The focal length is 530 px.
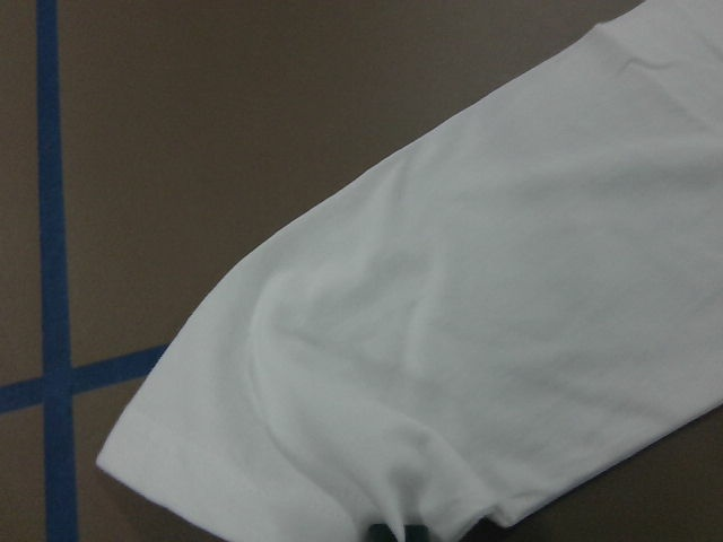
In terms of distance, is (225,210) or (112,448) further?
(225,210)

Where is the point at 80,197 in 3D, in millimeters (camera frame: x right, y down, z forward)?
(-120, -33, 223)

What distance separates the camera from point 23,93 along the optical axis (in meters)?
0.245

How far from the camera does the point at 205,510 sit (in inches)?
6.77

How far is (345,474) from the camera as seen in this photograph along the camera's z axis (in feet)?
0.575

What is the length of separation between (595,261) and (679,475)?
0.280 ft

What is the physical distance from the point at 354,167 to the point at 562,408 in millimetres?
131

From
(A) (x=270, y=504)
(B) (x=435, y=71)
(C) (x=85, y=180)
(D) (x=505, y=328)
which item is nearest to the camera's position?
(A) (x=270, y=504)

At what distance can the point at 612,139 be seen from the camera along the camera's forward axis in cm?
24.7

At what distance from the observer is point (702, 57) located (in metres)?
0.272

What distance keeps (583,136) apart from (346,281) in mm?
135

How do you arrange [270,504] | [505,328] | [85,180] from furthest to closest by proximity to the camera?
[85,180]
[505,328]
[270,504]

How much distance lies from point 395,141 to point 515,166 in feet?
0.182

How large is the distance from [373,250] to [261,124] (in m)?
0.082

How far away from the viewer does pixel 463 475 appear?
0.175 m

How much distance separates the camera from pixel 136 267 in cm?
21.1

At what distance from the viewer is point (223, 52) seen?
26.1cm

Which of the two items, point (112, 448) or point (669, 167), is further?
point (669, 167)

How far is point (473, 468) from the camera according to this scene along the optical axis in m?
0.184

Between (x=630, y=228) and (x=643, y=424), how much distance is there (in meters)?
0.083

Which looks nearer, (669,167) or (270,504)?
(270,504)

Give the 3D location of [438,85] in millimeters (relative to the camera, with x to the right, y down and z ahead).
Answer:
(38, -92, 257)

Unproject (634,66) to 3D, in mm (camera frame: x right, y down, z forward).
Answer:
(139, -106, 267)
